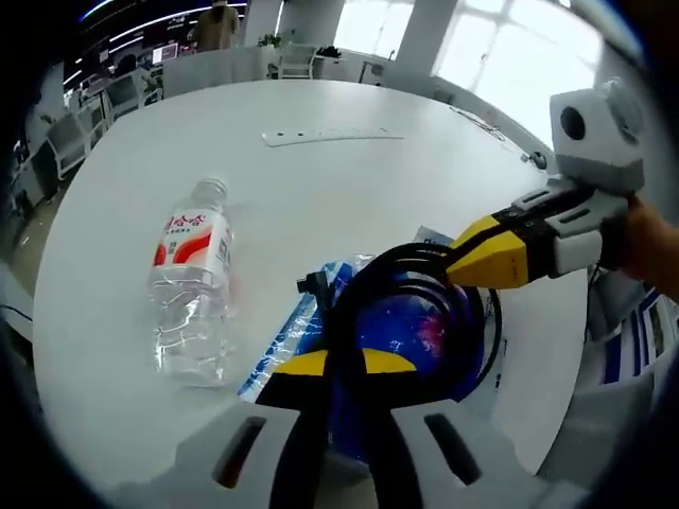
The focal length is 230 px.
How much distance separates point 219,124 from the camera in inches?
12.81

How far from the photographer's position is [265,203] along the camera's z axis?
0.221 m

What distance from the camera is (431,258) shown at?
120mm

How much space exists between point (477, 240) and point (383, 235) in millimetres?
118

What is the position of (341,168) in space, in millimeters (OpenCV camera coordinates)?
(-6, -115, 291)

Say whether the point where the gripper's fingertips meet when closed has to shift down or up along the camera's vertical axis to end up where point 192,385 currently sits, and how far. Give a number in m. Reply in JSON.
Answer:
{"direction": "down", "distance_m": 0.040}

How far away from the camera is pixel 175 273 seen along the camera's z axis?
0.099 metres

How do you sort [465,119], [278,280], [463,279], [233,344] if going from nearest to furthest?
1. [463,279]
2. [233,344]
3. [278,280]
4. [465,119]

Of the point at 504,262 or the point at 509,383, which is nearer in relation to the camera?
the point at 504,262

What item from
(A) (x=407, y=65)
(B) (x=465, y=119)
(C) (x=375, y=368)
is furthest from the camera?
(A) (x=407, y=65)

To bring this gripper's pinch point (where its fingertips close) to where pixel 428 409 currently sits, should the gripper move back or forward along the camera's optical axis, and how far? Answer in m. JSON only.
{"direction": "back", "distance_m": 0.070}

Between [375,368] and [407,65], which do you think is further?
[407,65]

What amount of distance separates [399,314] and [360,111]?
1.747 ft

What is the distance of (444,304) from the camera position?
13.6 centimetres

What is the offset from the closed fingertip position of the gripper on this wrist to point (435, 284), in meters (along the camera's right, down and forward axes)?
(0.059, -0.030, 0.008)

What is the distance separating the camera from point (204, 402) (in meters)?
0.101

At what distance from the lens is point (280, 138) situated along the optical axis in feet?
1.042

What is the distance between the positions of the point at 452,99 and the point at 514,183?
2.184 metres

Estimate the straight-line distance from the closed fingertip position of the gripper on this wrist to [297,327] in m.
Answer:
0.041

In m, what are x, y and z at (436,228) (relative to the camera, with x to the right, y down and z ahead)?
(0.111, -0.029, 0.257)

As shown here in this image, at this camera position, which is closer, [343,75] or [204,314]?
[204,314]

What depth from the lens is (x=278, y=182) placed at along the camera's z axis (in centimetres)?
24.5

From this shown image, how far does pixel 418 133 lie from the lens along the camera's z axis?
48.8cm

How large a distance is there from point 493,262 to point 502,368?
0.127 meters

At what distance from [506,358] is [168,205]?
0.401m

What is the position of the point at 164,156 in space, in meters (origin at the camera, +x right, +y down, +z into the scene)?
(-0.287, -0.152, 0.243)

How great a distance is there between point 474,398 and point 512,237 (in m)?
0.133
